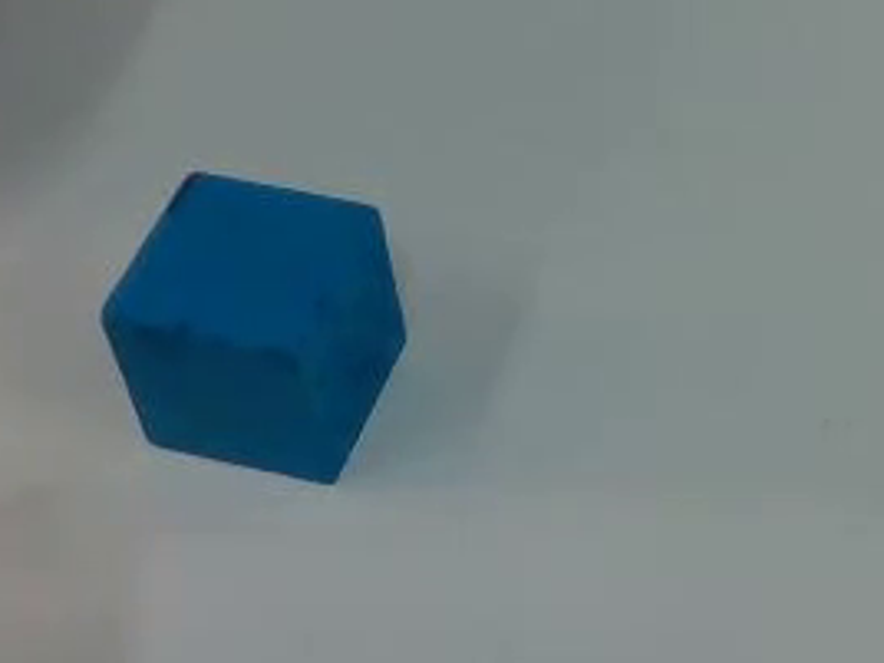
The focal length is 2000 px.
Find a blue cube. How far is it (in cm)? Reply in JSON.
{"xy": [255, 324], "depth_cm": 45.0}
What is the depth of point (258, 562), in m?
0.466
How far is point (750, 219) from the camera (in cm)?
53.1
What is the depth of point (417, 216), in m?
0.537
